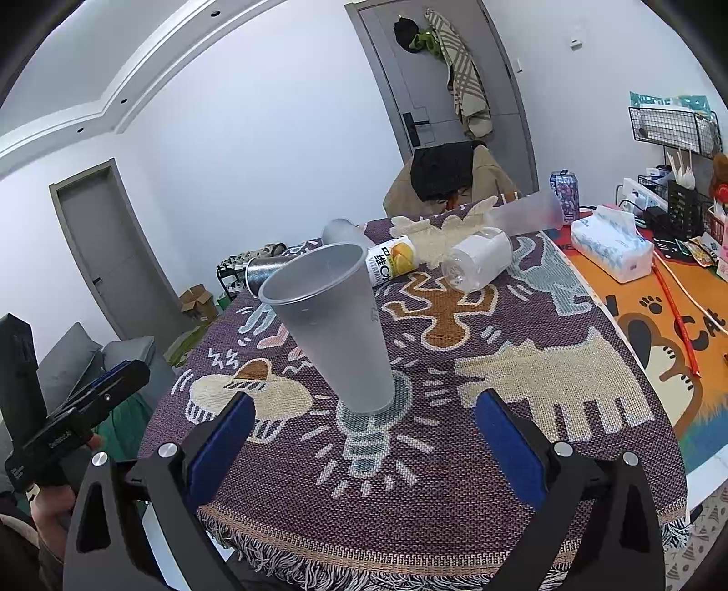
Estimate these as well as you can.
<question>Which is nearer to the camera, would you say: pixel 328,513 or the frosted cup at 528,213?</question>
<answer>pixel 328,513</answer>
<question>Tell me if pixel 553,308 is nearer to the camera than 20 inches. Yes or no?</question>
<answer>yes</answer>
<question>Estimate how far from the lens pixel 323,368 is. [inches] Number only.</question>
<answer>9</answer>
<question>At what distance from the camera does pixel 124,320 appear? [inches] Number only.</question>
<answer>75</answer>
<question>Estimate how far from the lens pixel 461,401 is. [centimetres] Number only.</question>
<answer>24</answer>
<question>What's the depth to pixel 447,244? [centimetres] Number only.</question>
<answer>52</answer>
